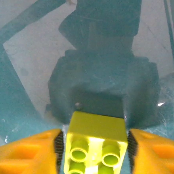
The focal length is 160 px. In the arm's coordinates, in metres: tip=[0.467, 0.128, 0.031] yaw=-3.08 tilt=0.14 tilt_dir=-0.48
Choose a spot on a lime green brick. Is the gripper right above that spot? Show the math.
Lime green brick: at (96, 136)
Where the gripper would land: (95, 135)
Gap right in the picture ≈ 0.002 m
Gap up in the picture ≈ 0.010 m
Picture right, in the arm's axes = (cos(yaw), sin(yaw)) = (cos(-3.08), sin(-3.08)) = (-0.998, -0.062)
Picture up, in the arm's axes = (-sin(yaw), cos(yaw)) = (0.062, -0.998)
Move = gap right · picture right + gap up · picture up = 0.002 · (-0.998, -0.062) + 0.010 · (0.062, -0.998) = (-0.001, -0.010) m
New position = tip + move = (0.467, 0.128) + (-0.001, -0.010) = (0.466, 0.118) m
Distance to move = √((-0.001)² + (-0.010)²) = 0.010 m
Lined up (within 0.02 m)? 0.010 < 0.02, so yes
